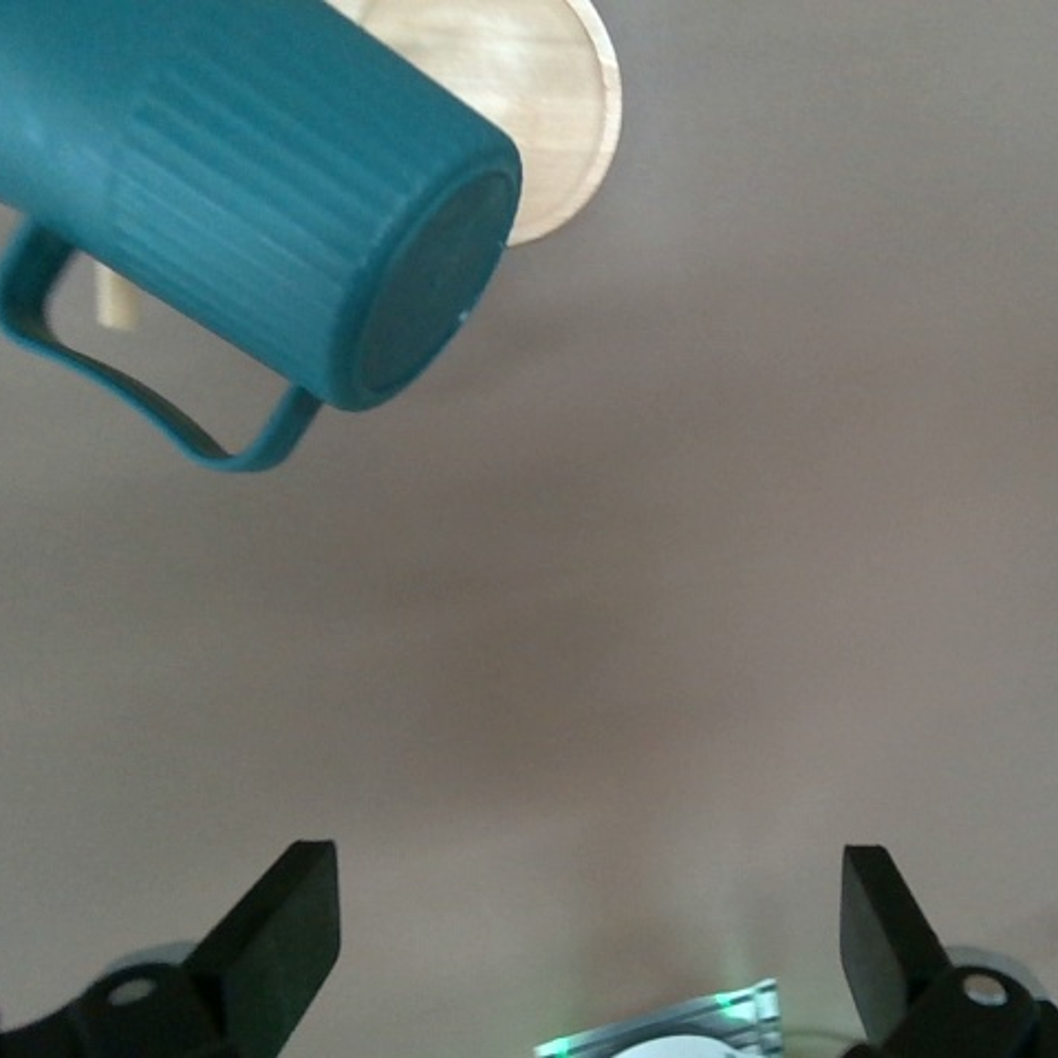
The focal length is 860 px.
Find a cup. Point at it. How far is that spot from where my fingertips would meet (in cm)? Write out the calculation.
Where the fingertips would meet: pixel (594, 861), depth ≈ 16.4 cm
Cup: pixel (247, 186), depth ≈ 16.4 cm
Ahead = object depth - fingertip depth = 16.4 - 16.4 = 0.0 cm
Right of the fingertips ≈ -6.7 cm
Down from the fingertips ≈ -13.0 cm
Distance = sqrt(ahead^2 + right^2 + down^2) = sqrt(0.0^2 + (-6.7)^2 + (-13.0)^2) = 14.6 cm
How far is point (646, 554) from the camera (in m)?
0.520
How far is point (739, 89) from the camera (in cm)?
43.4
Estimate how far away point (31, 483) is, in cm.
43.0
